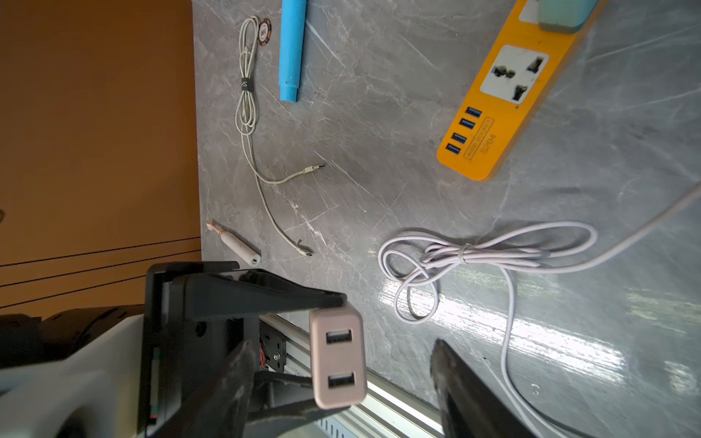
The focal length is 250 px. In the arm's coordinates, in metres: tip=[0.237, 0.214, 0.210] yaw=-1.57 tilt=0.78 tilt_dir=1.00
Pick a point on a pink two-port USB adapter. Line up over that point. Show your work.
Pink two-port USB adapter: pixel (338, 356)
Going straight down, the gripper lands at: (465, 261)
Error right in the picture ≈ -0.016 m
Error up in the picture ≈ -0.015 m
Picture right, in the arm's axes = (cos(yaw), sin(yaw)) = (cos(-1.57), sin(-1.57)) = (0.001, -1.000)
Picture up, in the arm's axes = (-sin(yaw), cos(yaw)) = (1.000, 0.001)
Move = error right × picture right + error up × picture up = -0.016 × (0.001, -1.000) + (-0.015) × (1.000, 0.001) = (-0.015, 0.016) m
New position = tip + move = (0.237, 0.214) + (-0.015, 0.016) = (0.222, 0.230) m
Distance to move = √((-0.015)² + 0.016²) = 0.022 m
Lined up already (within 0.02 m)? 0.022 ≥ 0.02, so no
